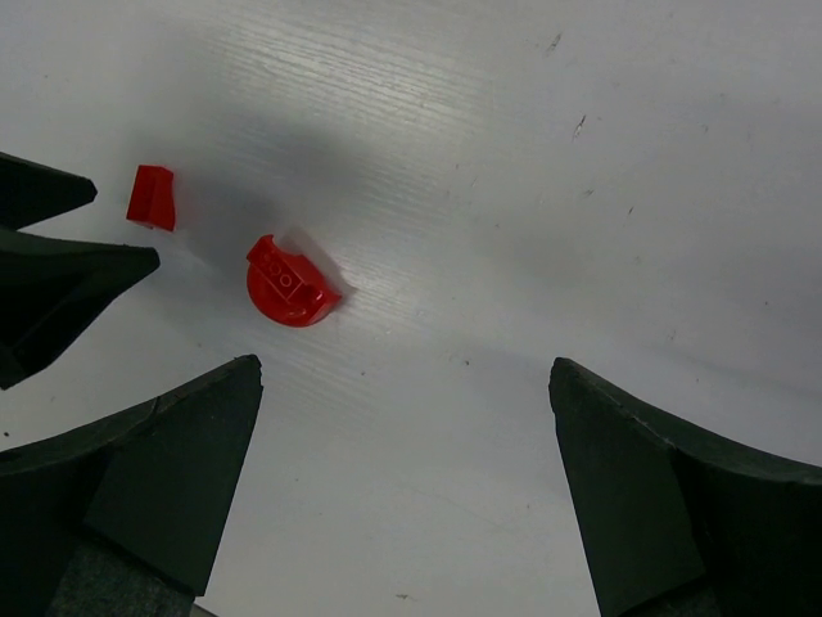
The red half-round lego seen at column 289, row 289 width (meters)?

Best guess: 0.049m.

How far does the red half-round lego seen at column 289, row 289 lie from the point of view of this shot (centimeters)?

Close to 25.7cm.

